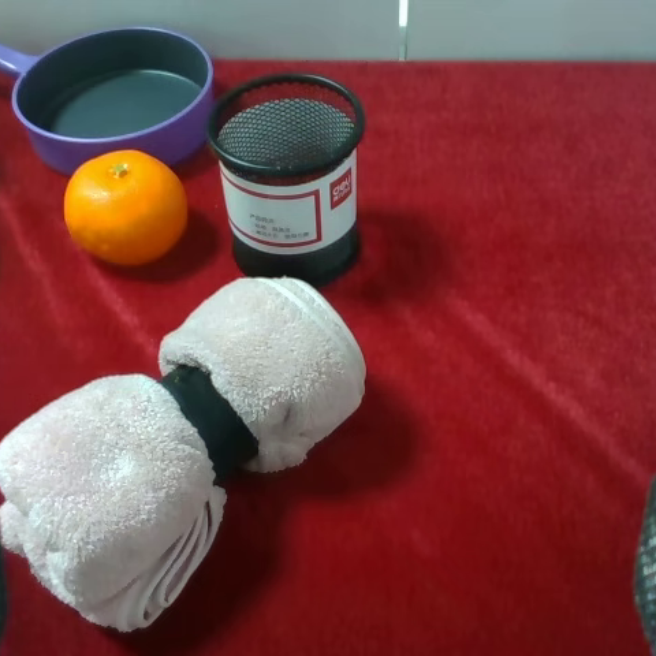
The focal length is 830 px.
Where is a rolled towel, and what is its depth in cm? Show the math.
Position in the image: (182, 451)
Edge pixels: (35, 575), (313, 289)
Apparent span = sqrt((313 - 35)**2 + (575 - 289)**2) = 399 px
Real span ~ 17.8 cm
Depth = focal length * real span / apparent span = 830 * 17.8 / 399 = 37.0 cm
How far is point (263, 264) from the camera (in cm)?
49.4
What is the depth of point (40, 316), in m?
0.50
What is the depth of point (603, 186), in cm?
54.3
